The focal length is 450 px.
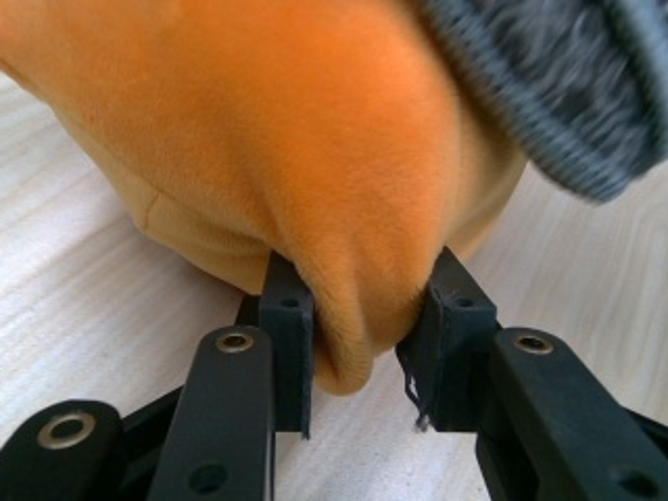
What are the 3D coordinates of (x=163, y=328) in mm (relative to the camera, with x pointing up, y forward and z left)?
(-22, 128, 49)

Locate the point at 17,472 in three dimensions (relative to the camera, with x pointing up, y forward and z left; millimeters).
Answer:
(-24, 47, 34)

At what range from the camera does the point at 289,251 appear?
80mm

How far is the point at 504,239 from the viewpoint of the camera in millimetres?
192

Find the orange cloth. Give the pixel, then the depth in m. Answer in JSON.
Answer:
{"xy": [293, 147], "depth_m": 0.071}

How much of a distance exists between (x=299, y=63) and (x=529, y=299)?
0.138 m

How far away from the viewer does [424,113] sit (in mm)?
69

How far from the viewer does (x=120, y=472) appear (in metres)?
0.056

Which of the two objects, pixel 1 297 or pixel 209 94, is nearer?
pixel 209 94

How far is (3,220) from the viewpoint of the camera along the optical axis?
5.14 inches

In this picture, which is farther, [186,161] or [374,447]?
[374,447]

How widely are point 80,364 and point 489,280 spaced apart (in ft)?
0.463

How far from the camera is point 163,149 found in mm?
77

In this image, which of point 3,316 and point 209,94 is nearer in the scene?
point 209,94

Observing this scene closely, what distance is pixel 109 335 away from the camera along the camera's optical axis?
122 millimetres

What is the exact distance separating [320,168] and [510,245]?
0.141 meters

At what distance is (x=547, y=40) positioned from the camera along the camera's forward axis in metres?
0.077
